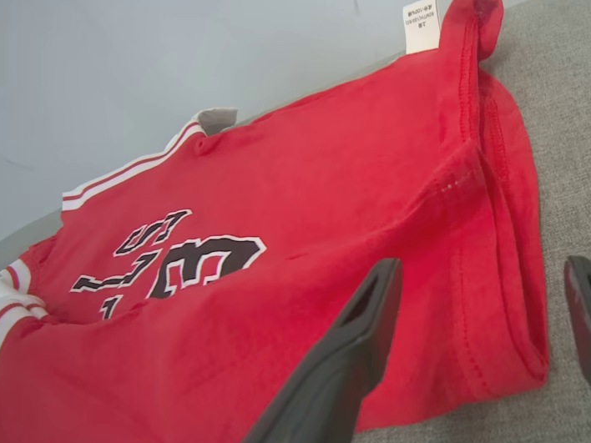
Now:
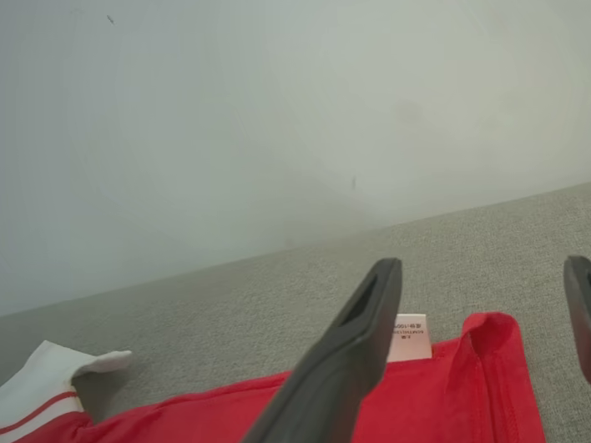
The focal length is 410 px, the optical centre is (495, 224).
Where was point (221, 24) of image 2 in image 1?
out of view
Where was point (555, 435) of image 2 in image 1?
out of view
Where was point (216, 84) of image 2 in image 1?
out of view
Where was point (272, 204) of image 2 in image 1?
[266, 42]
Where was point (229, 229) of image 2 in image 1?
[230, 79]
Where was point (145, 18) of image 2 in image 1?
out of view
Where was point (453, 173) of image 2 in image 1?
out of view
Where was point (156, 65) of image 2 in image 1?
out of view
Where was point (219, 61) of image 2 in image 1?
out of view
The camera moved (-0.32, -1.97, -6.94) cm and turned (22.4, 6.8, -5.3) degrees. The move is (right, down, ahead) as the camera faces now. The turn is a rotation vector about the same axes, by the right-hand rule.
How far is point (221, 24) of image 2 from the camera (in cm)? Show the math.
Same point in image 1: out of view, so can't triangulate
Depth ≈ 41.6 cm
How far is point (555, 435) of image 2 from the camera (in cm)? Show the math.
Same point in image 1: out of view, so can't triangulate
Depth ≈ 17.9 cm
